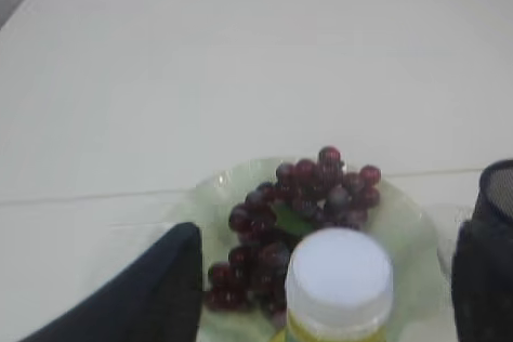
The horizontal offset in the image from the tool tip to the bottle at pixel 338,314 is 5 millimeters to the right.
In this camera frame, the fingers aim at the bottle at pixel 338,314 once they move down.
